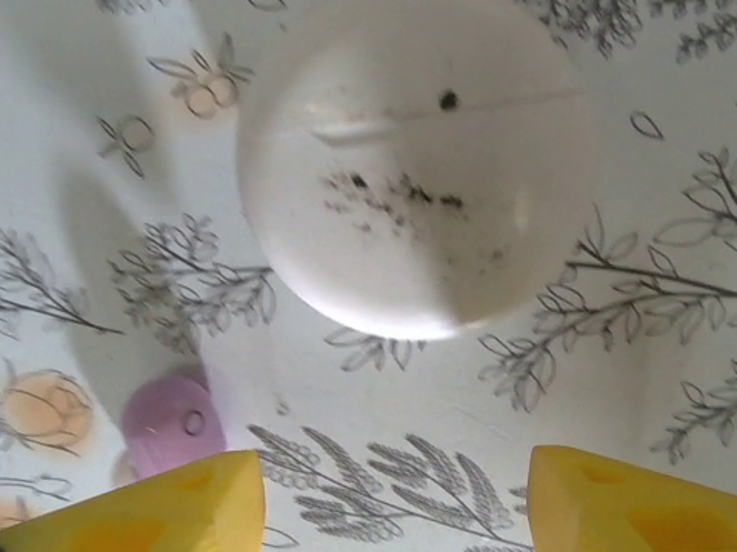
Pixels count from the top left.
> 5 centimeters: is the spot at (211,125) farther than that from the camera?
yep
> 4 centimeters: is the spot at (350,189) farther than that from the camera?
yep
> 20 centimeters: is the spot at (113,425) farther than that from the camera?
nope
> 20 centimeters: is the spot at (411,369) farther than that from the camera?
nope
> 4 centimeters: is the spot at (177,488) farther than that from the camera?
yep
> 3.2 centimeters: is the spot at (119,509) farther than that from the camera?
yep
